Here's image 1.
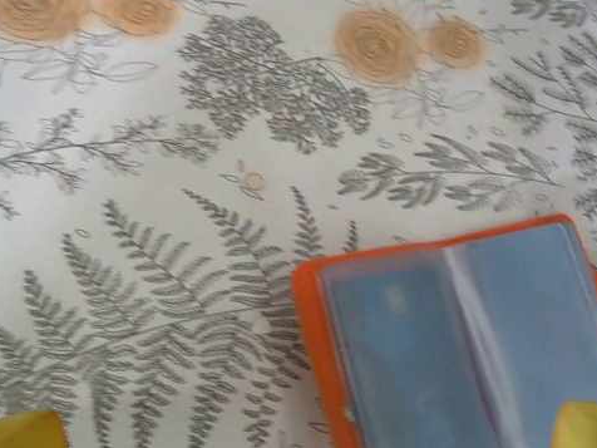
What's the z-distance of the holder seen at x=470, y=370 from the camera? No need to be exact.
The camera sees the holder seen at x=470, y=370 at a depth of 182 mm.
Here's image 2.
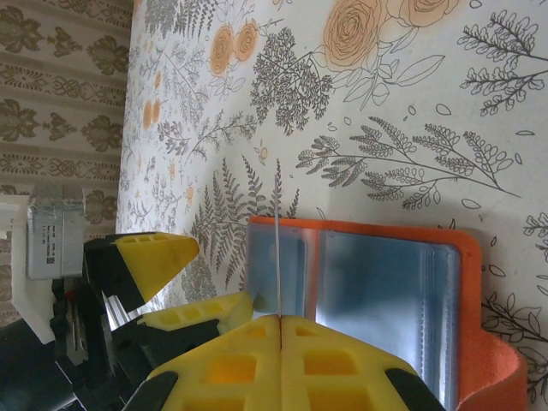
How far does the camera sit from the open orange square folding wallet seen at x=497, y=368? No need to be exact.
The distance between the camera and the open orange square folding wallet seen at x=497, y=368 comes out to 100 mm.
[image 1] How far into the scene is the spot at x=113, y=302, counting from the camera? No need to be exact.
The scene depth at the spot at x=113, y=302 is 175 mm.
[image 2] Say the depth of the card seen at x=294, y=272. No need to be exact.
The scene depth at the card seen at x=294, y=272 is 178 mm.
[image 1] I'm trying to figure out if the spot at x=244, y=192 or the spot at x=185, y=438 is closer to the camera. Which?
Of the spot at x=244, y=192 and the spot at x=185, y=438, the lower depth value goes to the spot at x=185, y=438.
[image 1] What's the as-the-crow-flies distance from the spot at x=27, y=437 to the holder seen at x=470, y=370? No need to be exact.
From the spot at x=27, y=437 to the holder seen at x=470, y=370 it is 152 mm.
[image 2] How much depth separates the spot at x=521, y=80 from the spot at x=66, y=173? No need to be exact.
The difference in camera distance, the spot at x=66, y=173 minus the spot at x=521, y=80, is 497 mm.
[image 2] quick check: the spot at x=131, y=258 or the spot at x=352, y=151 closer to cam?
Between the spot at x=131, y=258 and the spot at x=352, y=151, the one that comes first in depth is the spot at x=352, y=151.
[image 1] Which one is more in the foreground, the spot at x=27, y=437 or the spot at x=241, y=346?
Looking at the spot at x=27, y=437 and the spot at x=241, y=346, the camera sits closer to the spot at x=27, y=437.
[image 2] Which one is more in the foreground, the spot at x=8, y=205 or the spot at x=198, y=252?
From the camera's viewpoint, the closer of the spot at x=8, y=205 and the spot at x=198, y=252 is the spot at x=8, y=205.
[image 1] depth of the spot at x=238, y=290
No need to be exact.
The photo places the spot at x=238, y=290 at a depth of 186 mm.
